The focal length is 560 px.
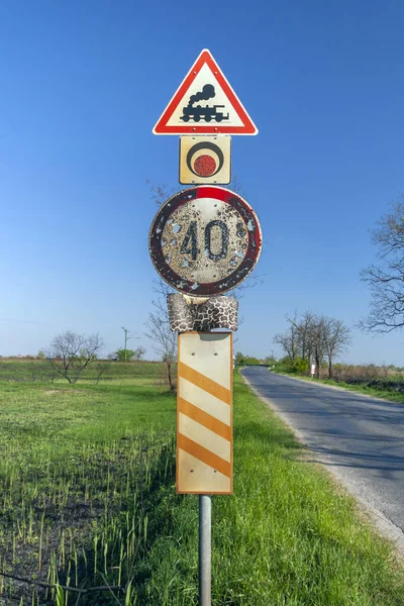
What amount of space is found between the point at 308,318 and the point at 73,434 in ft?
211

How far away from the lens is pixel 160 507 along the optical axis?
533 cm

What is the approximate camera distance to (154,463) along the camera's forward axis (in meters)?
8.77

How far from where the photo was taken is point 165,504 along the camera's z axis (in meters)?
5.32

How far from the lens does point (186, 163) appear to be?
10.6ft

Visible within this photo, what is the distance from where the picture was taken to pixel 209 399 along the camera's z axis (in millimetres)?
3043

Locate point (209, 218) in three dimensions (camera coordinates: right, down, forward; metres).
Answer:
(0.04, -0.47, 3.14)

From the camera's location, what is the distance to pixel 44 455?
32.4 feet

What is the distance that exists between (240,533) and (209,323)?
186 centimetres

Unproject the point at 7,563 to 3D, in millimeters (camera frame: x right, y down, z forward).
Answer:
(-1608, 2151, 4656)

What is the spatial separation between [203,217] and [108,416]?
1476 centimetres

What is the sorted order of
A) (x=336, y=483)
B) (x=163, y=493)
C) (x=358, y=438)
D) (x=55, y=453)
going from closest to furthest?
1. (x=163, y=493)
2. (x=336, y=483)
3. (x=55, y=453)
4. (x=358, y=438)

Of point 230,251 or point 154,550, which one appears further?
point 154,550

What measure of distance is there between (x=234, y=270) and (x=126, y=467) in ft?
21.1

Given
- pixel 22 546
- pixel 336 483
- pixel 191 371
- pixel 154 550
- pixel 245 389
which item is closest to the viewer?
pixel 191 371

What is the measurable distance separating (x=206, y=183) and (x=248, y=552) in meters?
2.49

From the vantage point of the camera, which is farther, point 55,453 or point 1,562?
point 55,453

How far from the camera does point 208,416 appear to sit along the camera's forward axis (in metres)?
3.04

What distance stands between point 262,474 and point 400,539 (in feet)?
5.31

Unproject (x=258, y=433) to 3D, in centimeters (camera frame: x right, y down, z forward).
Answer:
(108, 252, 1085)

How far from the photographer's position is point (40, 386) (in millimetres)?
30406

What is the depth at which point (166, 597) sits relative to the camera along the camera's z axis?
3.08 m

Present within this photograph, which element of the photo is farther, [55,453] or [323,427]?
[323,427]
